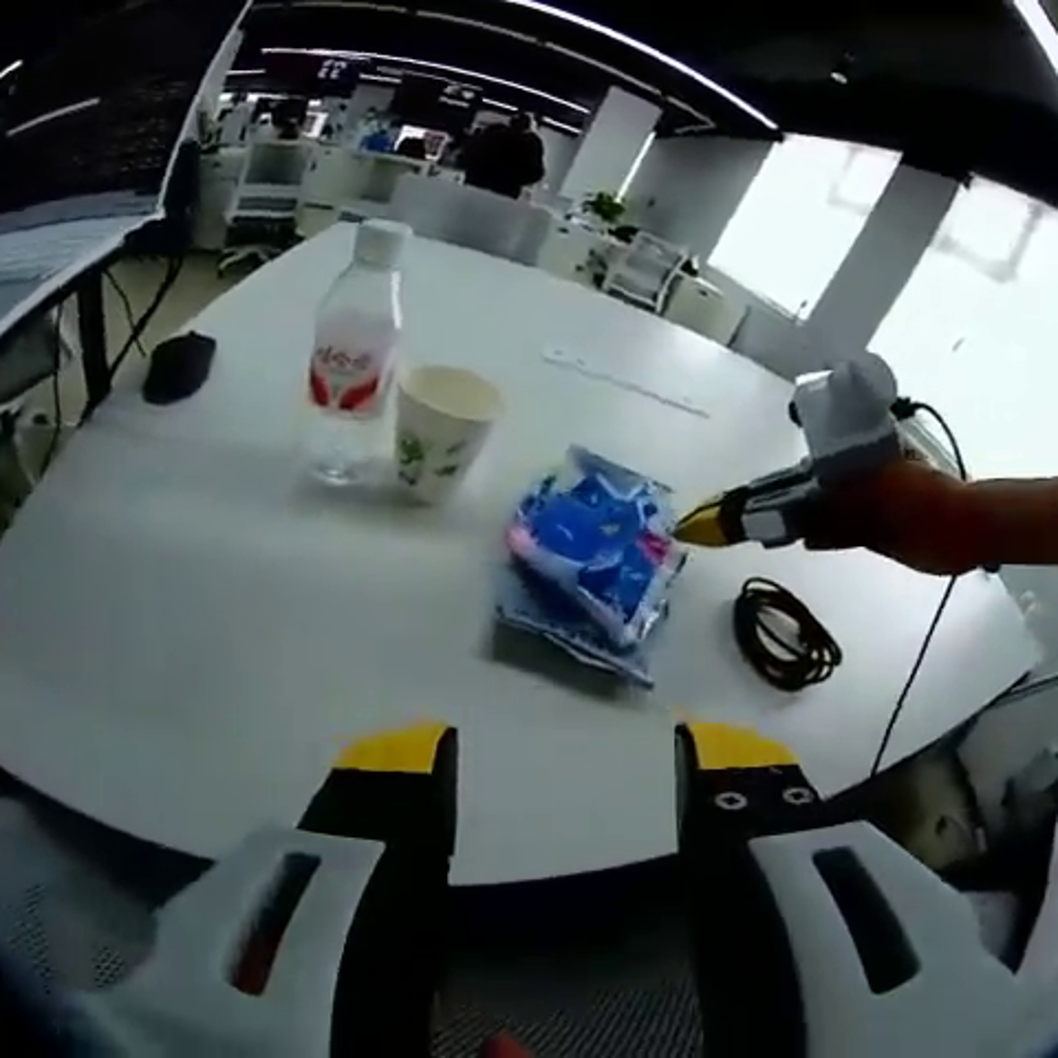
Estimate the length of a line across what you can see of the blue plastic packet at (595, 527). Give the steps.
True span ≈ 13.2 cm
Edges: (543, 479), (666, 592)
Apparent span = √((666 - 543)² + (592 - 479)²) = 167 px
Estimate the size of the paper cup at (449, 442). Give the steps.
True span ≈ 9.1 cm
Edges: (449, 366), (449, 497)
Apparent span = 497 - 366 = 131 px
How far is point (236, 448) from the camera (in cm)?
27.3
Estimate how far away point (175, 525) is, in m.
0.210
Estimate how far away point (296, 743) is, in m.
0.171
